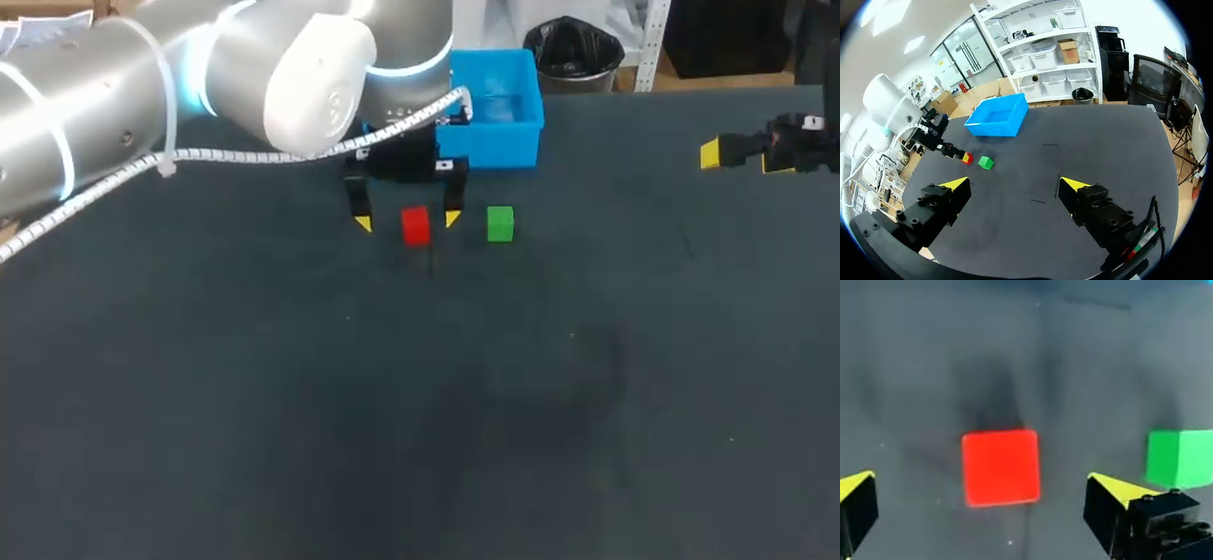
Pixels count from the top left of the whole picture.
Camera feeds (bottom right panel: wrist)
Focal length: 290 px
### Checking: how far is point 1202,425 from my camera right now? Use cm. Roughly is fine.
Around 17 centimetres

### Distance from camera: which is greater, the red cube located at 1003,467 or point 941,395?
Point 941,395

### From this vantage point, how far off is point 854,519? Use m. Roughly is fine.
Around 0.09 metres

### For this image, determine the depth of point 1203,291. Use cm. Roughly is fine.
Around 17 centimetres

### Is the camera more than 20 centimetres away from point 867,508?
No

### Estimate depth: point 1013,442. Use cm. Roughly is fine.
Around 11 centimetres

